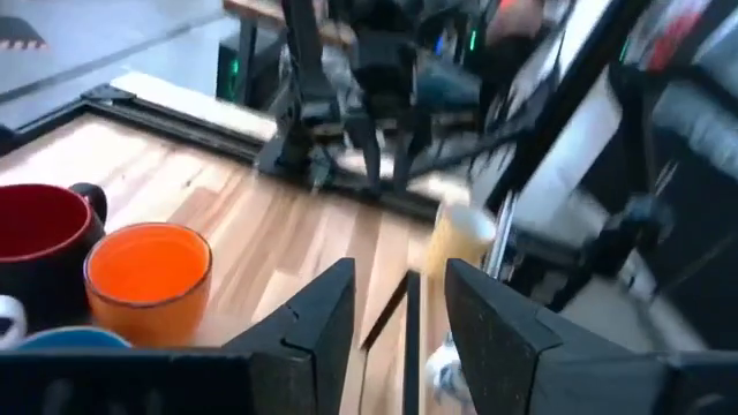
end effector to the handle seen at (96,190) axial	0.25 meters
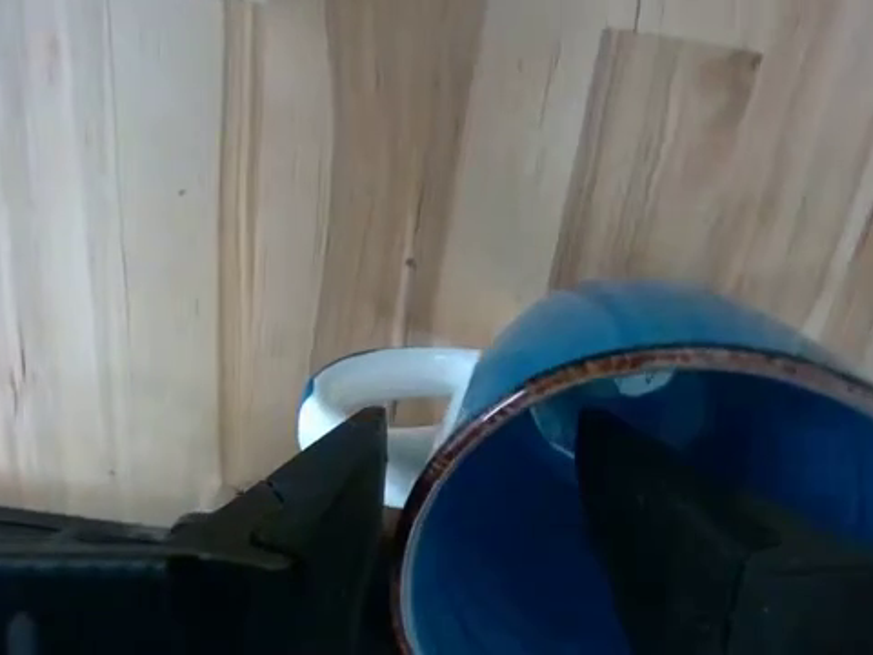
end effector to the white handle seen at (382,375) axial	0.06 meters
